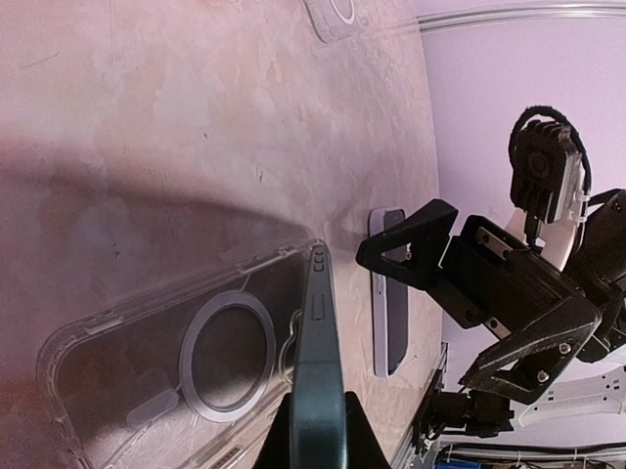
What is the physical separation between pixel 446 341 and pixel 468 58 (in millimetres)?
639

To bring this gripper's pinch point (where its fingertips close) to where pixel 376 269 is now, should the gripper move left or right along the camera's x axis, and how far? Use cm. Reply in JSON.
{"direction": "right", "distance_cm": 3.8}

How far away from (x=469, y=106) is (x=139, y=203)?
729 millimetres

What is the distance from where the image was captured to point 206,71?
12.4 cm

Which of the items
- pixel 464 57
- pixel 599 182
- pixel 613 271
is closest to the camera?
pixel 613 271

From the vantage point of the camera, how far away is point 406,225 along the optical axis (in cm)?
21.1

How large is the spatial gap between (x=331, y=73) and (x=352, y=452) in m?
0.228

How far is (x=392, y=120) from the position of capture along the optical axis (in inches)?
14.11

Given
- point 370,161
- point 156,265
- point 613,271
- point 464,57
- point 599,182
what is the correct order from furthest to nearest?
point 464,57 > point 599,182 > point 370,161 > point 613,271 > point 156,265

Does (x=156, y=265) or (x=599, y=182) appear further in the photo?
(x=599, y=182)

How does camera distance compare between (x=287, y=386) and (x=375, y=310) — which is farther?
(x=375, y=310)

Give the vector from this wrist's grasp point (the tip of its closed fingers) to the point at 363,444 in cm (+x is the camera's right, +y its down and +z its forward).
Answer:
(0.9, -0.5, -2.9)

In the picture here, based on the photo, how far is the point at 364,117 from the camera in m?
0.278

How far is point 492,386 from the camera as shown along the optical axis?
5.42 inches

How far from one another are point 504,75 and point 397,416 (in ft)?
2.254

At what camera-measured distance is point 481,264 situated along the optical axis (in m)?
0.213

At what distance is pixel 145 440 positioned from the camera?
92 mm

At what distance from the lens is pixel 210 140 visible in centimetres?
12.7

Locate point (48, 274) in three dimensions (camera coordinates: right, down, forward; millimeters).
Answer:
(-70, 10, 72)

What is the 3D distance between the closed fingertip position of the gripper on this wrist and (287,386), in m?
0.081

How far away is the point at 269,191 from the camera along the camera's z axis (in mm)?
161

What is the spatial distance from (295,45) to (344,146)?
0.081 m

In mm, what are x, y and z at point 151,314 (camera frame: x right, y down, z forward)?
(-53, 26, 102)

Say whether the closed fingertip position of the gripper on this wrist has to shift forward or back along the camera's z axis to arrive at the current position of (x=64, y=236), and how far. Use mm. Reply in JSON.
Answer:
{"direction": "back", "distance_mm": 18}

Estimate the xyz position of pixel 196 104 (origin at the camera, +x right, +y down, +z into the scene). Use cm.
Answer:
(-4.5, -5.0, 12.0)

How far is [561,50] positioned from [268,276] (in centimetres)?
80.1

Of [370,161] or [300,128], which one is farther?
[370,161]
